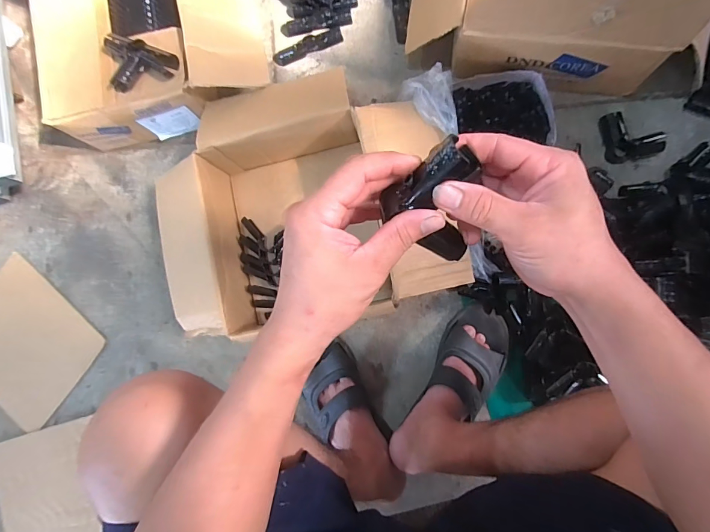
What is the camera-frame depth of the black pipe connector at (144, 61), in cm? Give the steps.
Opposite edges: (108, 55), (176, 55)
Real size across the line of sight ≈ 12.0 cm
Size in the image = 176 - 108 = 68 px
Focal length ≈ 380 px
Depth = focal length · real size / size in the image = 380 · 12.0 / 68 = 67.1 cm
